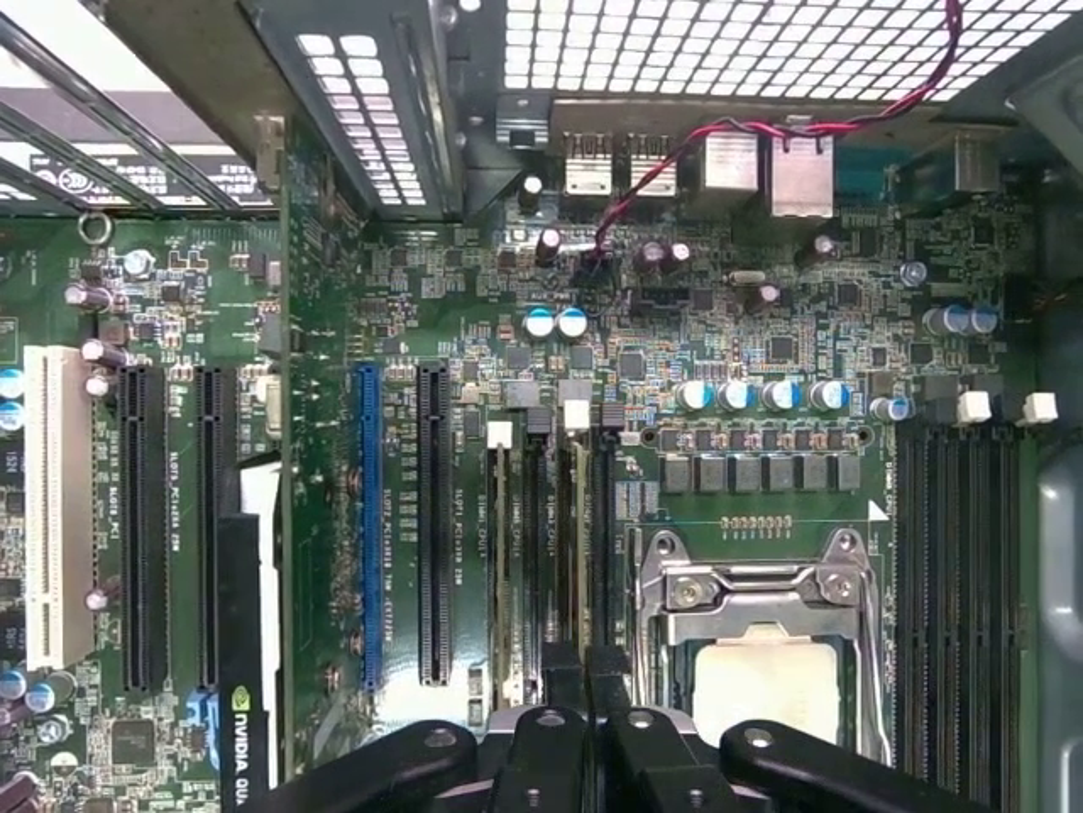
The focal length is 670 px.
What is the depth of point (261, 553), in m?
0.125
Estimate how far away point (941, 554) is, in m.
0.200
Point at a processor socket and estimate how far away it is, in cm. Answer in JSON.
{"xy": [762, 652], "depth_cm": 19.5}
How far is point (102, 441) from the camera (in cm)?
18.9
